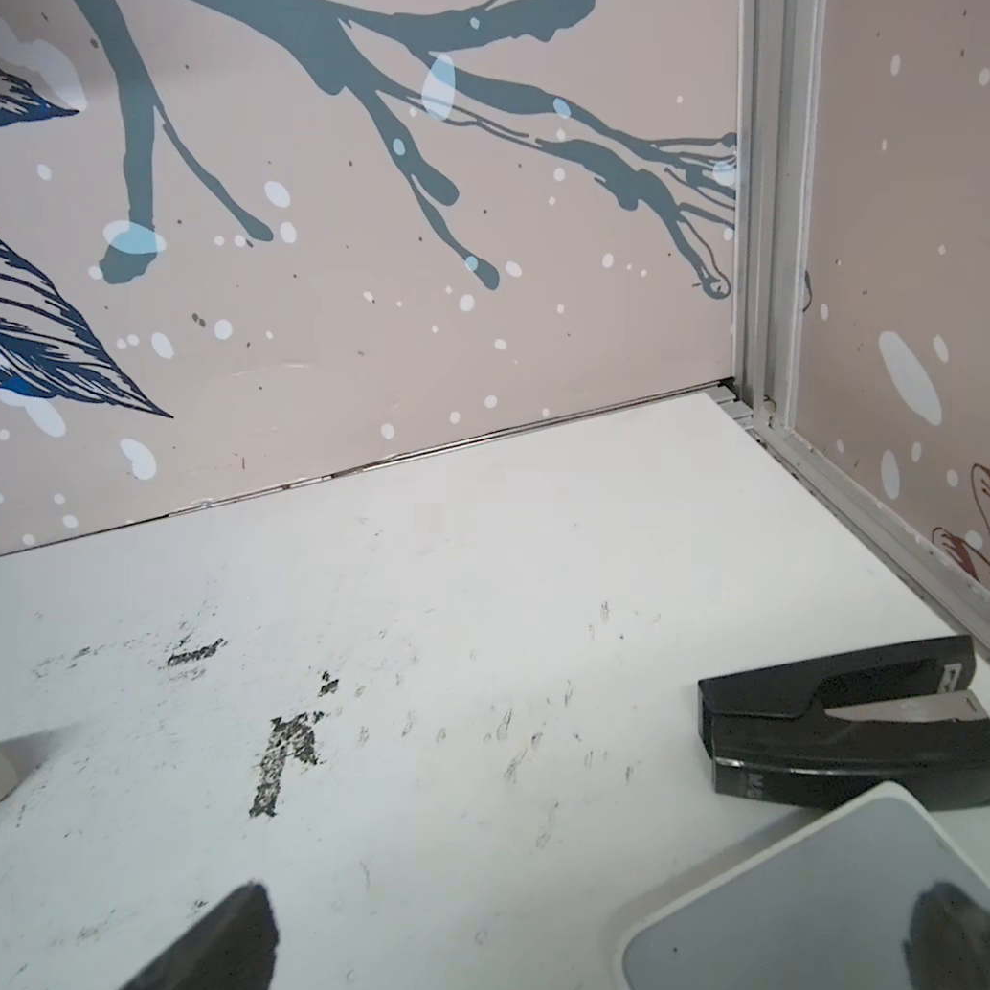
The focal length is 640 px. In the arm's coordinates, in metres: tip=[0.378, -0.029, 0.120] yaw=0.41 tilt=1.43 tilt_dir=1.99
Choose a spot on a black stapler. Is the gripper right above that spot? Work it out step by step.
Black stapler: pixel (787, 753)
Where the gripper would land: below the picture
Error right in the picture ≈ 0.058 m
Error up in the picture ≈ 0.091 m
Picture right, in the arm's axes = (cos(yaw), sin(yaw)) = (cos(0.41), sin(0.41)) = (0.917, 0.399)
Picture up, in the arm's axes = (-sin(yaw), cos(yaw)) = (-0.399, 0.917)
Move = error right * picture right + error up * picture up = 0.058 * (0.917, 0.399) + 0.091 * (-0.399, 0.917) = (0.017, 0.107) m
Target = tip + move = (0.378, -0.029) + (0.017, 0.107) = (0.395, 0.078) m
Distance to move = sqrt(0.017^2 + 0.107^2) = 0.108 m
Lined up (within 0.02 m)? 0.108 >= 0.02, so no
